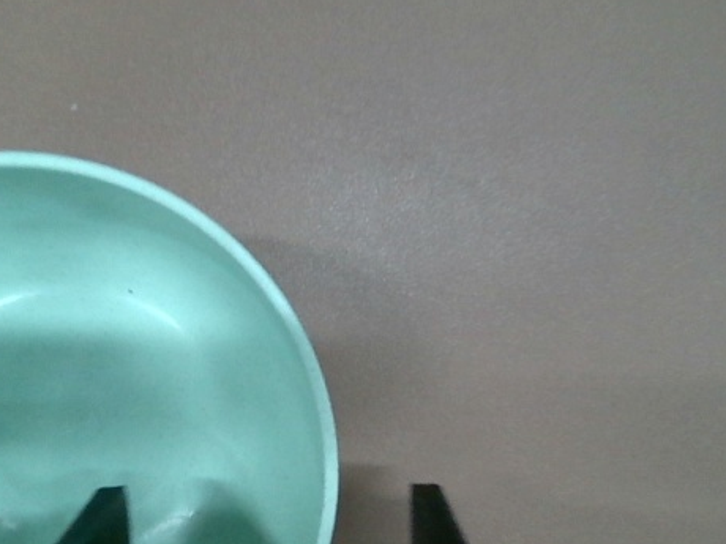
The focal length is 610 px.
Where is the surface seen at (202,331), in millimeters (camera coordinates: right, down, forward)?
(-43, 16, 159)

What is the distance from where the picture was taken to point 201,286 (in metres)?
0.15

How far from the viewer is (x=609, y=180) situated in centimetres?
19.2

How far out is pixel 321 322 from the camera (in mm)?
175

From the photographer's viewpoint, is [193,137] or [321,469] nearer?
[321,469]

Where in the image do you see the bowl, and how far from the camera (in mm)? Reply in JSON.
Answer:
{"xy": [56, 377], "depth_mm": 158}

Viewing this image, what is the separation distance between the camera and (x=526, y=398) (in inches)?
7.23

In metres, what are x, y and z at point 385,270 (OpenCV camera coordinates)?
(0.006, 0.000, 0.179)

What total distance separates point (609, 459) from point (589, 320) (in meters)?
0.04

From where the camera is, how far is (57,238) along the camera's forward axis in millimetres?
146

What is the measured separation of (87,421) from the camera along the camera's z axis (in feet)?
0.52

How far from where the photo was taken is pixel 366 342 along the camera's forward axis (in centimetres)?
17.7

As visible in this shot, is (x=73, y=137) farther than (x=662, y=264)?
No

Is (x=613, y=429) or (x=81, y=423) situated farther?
(x=613, y=429)

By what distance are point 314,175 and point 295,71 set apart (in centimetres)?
3.1

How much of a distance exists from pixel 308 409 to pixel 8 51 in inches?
5.14

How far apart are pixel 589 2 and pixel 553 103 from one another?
3.4cm

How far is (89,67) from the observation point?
0.552 feet
